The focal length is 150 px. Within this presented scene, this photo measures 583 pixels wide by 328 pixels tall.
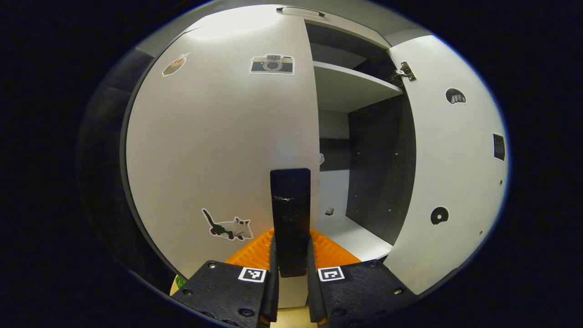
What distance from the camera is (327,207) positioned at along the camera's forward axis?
1.387 ft

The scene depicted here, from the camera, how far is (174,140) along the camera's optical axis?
111 millimetres

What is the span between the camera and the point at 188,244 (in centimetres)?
12.4

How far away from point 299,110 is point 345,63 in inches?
12.21

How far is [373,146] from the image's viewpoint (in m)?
0.320

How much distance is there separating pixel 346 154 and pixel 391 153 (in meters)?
0.161

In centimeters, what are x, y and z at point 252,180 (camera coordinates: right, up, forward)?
(-3.7, -1.5, 13.5)

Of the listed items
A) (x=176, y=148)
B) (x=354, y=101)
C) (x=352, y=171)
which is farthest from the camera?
(x=352, y=171)

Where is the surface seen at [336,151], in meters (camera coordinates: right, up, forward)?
(0.132, 0.051, 0.407)

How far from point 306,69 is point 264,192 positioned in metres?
0.162

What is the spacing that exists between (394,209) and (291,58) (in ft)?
1.198

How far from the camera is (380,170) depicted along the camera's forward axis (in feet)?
0.995

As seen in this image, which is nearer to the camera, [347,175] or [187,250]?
[187,250]

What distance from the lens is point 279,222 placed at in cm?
11.2

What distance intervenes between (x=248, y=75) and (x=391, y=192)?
1.162 feet

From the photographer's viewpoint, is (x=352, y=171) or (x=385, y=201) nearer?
(x=385, y=201)

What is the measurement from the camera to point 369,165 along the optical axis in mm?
341

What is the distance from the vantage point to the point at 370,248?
0.248 metres

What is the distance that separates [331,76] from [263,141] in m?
0.192

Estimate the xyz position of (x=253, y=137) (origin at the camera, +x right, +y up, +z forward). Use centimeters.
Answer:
(-3.6, 3.0, 13.0)

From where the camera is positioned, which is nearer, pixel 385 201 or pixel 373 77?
pixel 373 77

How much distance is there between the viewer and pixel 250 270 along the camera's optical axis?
6.3 centimetres

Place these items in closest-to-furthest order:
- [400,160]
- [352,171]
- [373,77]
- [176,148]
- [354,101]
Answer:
[176,148], [373,77], [400,160], [354,101], [352,171]
